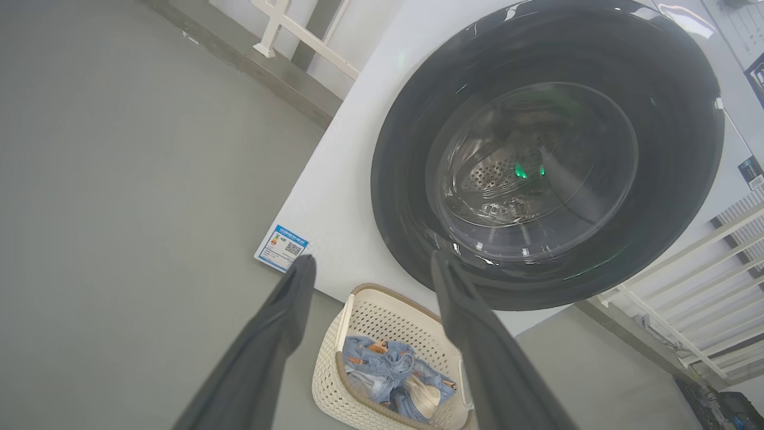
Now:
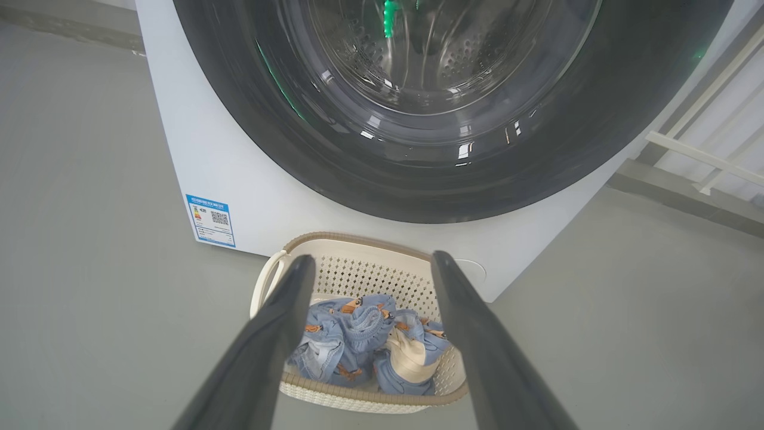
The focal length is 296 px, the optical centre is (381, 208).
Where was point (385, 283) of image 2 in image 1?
[404, 334]
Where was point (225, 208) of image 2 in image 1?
[305, 244]
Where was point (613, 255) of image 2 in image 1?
[540, 341]
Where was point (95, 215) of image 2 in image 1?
[162, 207]
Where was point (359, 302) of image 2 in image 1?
[385, 345]
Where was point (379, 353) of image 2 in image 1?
[399, 390]
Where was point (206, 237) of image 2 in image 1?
[265, 258]
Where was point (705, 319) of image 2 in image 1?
[593, 407]
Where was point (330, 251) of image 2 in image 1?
[373, 299]
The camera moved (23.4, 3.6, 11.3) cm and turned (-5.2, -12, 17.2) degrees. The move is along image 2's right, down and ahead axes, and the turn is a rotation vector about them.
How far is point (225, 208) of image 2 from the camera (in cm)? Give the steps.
In image 1: (305, 244)
Lens distortion: small
Corrected for the turn = (305, 244) rotated by (5.2, 12, -17.2) degrees = (378, 228)
Shift in x = 378 - 225 = 153 px
Pixels from centre = 378 - 381 = -3 px
Depth = (focal length × move right - pixels from centre × move ahead) / shift = (296 × 23.4 - (-3) × 11.3) / 153 = (6926.4 - (-33.9)) / 153 = 6960.3 / 153 = 45.5 cm
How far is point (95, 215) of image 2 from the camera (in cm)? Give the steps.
In image 1: (162, 207)
Lens distortion: too large to triangulate
Depth by eye ≈ 51.4 cm
